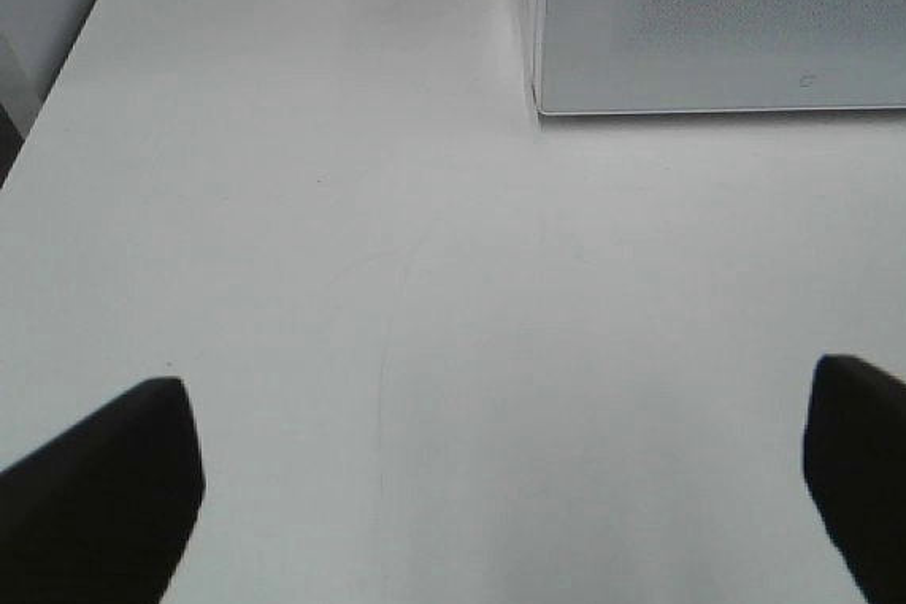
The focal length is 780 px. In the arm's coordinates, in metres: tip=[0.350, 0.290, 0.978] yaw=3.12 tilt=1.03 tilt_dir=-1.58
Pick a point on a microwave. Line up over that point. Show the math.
Microwave: at (654, 15)
Going straight down, the gripper lands: below the picture
Gap right in the picture ≈ 0.089 m
Gap up in the picture ≈ 0.354 m
Picture right, in the arm's axes = (cos(yaw), sin(yaw)) = (cos(3.12), sin(3.12)) = (-1.000, 0.022)
Picture up, in the arm's axes = (-sin(yaw), cos(yaw)) = (-0.022, -1.000)
Move = gap right × picture right + gap up × picture up = 0.089 × (-1.000, 0.022) + 0.354 × (-0.022, -1.000) = (-0.097, -0.352) m
Goal = tip + move = (0.350, 0.290) + (-0.097, -0.352) = (0.253, -0.062) m
Length of the move = √((-0.097)² + (-0.352)²) = 0.365 m
Lined up already (within 0.02 m)? 0.365 ≥ 0.02, so no
